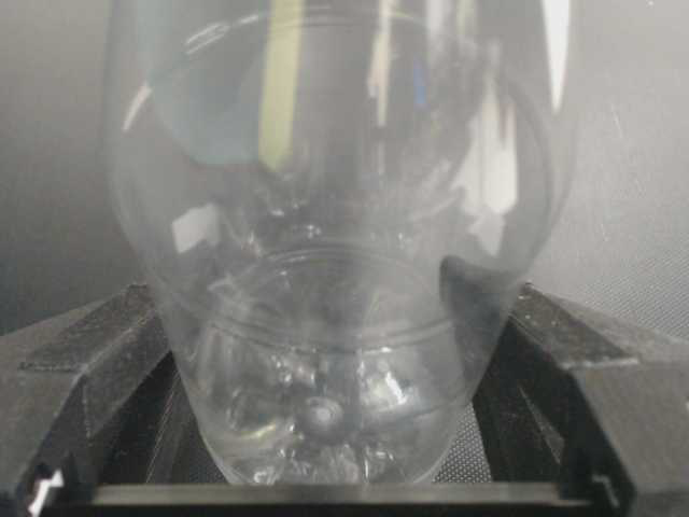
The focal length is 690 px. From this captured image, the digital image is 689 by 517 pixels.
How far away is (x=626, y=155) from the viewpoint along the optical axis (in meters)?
0.214

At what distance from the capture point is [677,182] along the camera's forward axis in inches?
8.15

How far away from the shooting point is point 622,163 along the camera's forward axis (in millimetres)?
212

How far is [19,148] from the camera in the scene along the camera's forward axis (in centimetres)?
21.5

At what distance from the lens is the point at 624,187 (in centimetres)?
20.8

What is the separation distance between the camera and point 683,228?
19.9 centimetres

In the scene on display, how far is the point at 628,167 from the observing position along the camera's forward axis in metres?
0.211

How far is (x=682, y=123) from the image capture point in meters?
0.218

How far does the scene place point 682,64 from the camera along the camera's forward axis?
0.756 ft
